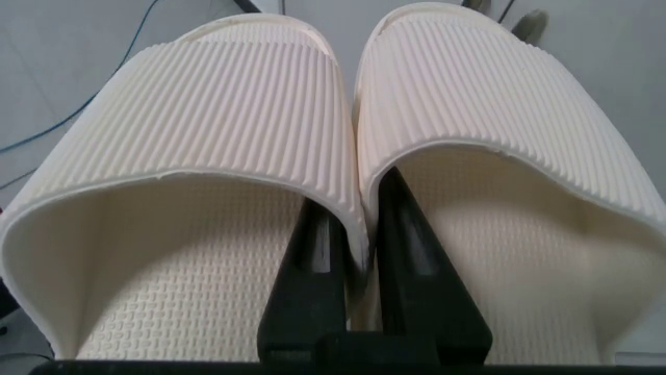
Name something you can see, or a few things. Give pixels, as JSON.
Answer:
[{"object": "white slippers", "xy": [239, 115]}]

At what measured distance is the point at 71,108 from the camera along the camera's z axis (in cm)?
101.7
